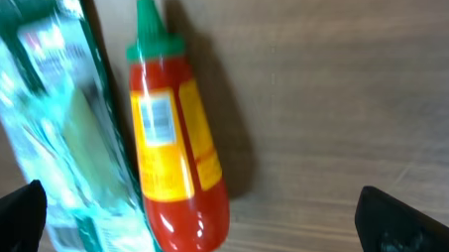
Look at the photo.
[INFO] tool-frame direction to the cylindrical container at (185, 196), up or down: down
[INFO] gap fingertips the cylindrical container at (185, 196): 0.123 metres
